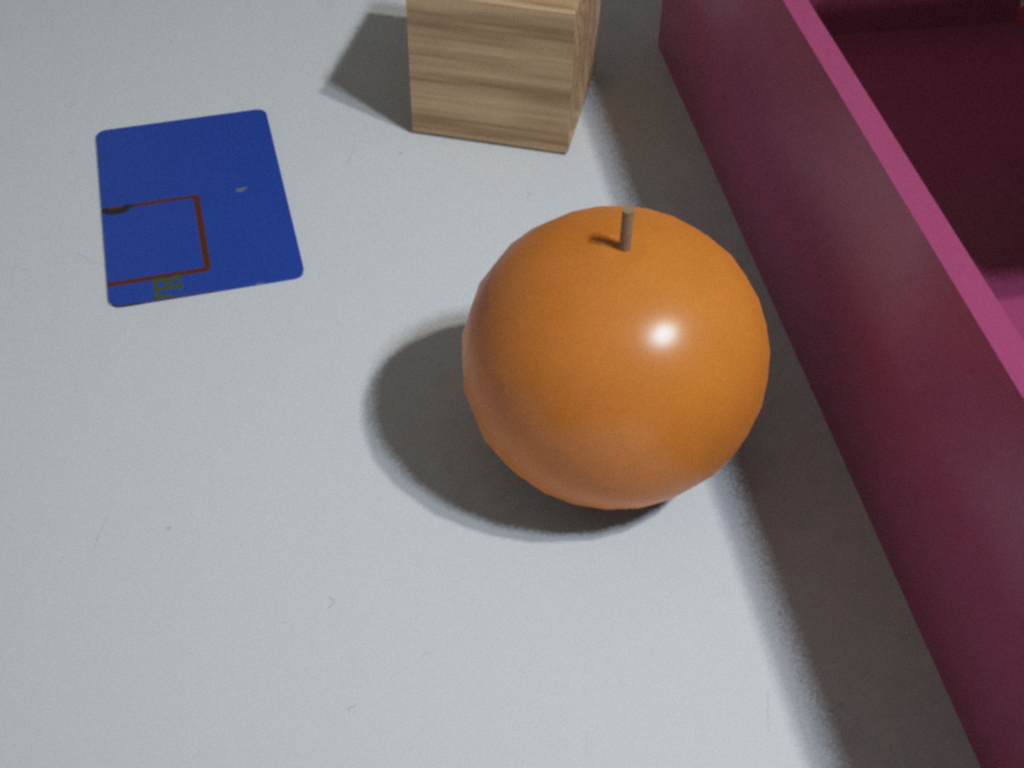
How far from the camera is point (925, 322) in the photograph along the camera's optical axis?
26.3cm

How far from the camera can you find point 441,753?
0.259 metres

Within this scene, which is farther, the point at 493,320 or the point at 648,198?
the point at 648,198

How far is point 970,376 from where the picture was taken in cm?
24.6

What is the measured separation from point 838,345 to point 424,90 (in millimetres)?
160

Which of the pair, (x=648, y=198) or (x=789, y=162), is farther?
(x=648, y=198)

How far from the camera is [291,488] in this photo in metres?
0.307

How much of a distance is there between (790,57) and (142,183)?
19.6cm

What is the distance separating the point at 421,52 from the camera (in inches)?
15.28

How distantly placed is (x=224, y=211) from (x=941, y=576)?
0.228 metres

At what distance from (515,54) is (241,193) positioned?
92 mm

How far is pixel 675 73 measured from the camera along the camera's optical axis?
43.1cm

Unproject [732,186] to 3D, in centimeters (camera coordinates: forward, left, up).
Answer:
(38.1, -6.6, 5.9)

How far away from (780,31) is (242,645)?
20.1 centimetres

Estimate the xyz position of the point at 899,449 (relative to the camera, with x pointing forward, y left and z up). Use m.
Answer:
(0.282, -0.086, -0.014)

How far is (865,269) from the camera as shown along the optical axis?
0.952 feet

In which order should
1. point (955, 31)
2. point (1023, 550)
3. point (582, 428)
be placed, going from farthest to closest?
point (955, 31) > point (582, 428) > point (1023, 550)

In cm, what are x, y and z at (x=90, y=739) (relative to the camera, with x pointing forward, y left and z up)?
(26.0, 8.6, -7.2)

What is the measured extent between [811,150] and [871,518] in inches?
3.59

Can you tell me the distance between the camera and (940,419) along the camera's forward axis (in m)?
0.260

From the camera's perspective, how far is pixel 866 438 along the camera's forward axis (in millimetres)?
300

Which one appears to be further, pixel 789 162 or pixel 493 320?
pixel 789 162

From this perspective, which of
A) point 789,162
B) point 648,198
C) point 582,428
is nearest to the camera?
point 582,428
